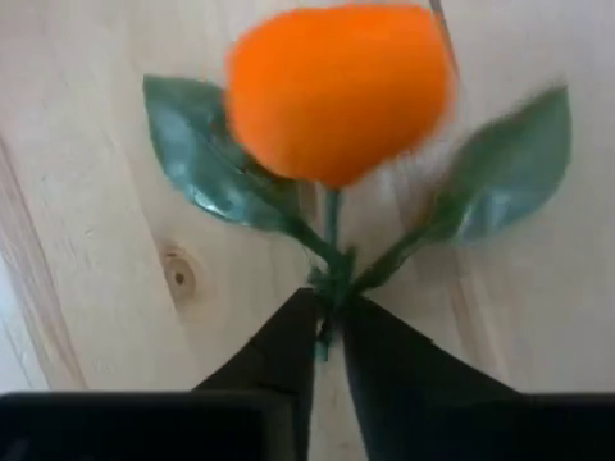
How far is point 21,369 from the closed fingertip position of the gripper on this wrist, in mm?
87

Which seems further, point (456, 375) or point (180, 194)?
point (180, 194)

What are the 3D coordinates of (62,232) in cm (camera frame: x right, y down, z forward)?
(-6.5, 0.0, 10.6)

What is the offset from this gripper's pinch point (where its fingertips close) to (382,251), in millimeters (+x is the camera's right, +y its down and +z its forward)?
(13, -15, -7)

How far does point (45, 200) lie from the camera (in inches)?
4.14

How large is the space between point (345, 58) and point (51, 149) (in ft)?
0.257

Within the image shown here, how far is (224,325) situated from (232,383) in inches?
1.88

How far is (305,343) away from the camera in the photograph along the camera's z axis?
2.95 inches

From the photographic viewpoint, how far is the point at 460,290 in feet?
0.339

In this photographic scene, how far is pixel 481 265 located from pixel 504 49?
0.167ft

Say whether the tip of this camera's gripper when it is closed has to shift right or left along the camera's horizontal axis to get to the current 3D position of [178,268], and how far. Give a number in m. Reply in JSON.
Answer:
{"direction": "left", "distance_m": 0.039}

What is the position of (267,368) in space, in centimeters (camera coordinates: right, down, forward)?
(-0.6, 2.2, 6.5)

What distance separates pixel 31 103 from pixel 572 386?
154 millimetres

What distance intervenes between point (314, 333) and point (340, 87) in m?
0.048

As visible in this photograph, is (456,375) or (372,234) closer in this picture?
(456,375)

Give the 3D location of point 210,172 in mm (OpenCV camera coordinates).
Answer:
(-23, -14, 97)

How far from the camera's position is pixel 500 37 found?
0.319 feet

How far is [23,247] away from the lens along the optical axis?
4.20 inches

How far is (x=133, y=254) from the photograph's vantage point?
0.347 ft

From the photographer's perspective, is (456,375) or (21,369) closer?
(456,375)

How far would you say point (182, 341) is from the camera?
0.353 feet

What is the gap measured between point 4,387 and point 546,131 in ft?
0.504

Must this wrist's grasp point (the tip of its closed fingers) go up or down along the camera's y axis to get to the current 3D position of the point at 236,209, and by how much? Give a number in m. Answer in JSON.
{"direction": "up", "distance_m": 0.025}

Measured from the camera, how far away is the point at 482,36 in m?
0.097

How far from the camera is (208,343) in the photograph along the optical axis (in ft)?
0.352
